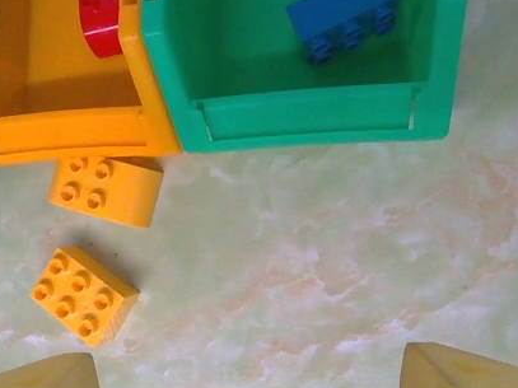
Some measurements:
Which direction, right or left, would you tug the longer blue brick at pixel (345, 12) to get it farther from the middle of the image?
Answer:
right
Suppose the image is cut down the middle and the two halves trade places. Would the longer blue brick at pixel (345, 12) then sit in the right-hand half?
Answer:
no
